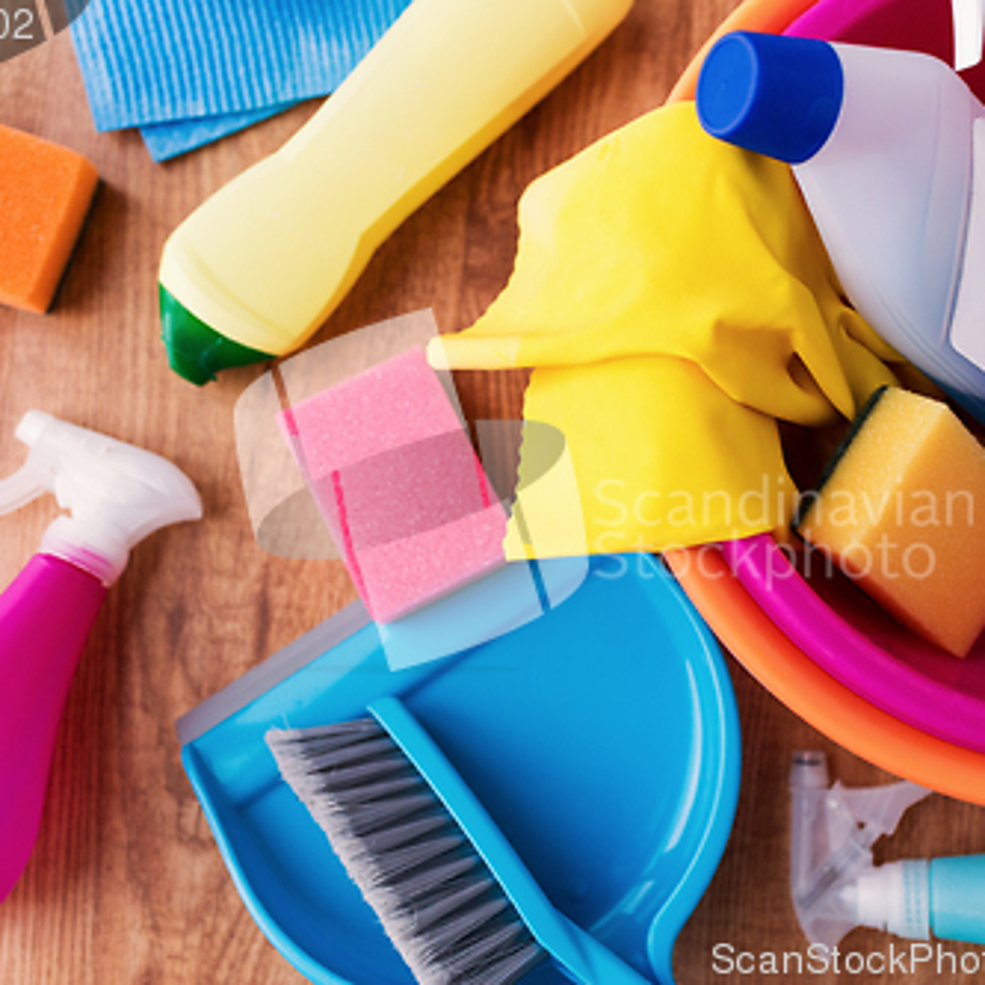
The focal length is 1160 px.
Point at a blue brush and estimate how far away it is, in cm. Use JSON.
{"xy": [433, 856], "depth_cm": 50.0}
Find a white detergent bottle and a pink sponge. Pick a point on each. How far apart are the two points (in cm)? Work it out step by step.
White detergent bottle: pixel (924, 229), depth ≈ 41.6 cm
Pink sponge: pixel (397, 486), depth ≈ 49.9 cm
Difference across the image ≈ 22.3 cm
Depth difference = 49.9 - 41.6 = 8.3 cm
Total distance = √(difference across the image² + depth difference²) = √(22.3² + 8.3²) = 23.8 cm
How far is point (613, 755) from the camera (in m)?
0.520
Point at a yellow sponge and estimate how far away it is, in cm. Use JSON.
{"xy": [921, 519], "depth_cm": 41.8}
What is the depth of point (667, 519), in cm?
40.0
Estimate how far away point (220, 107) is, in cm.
54.0
